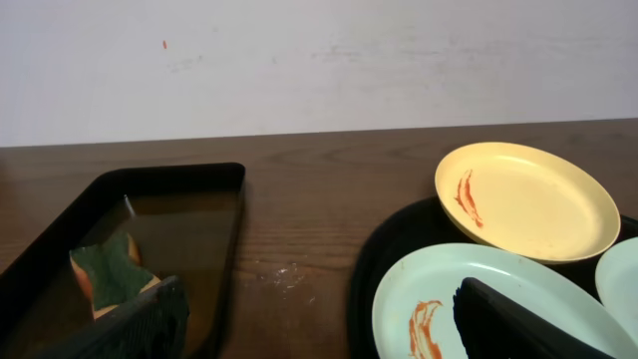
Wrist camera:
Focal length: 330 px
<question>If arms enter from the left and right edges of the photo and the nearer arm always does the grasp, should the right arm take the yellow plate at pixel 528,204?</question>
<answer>Yes</answer>
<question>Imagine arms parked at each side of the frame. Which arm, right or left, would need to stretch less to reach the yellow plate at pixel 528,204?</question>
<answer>Right</answer>
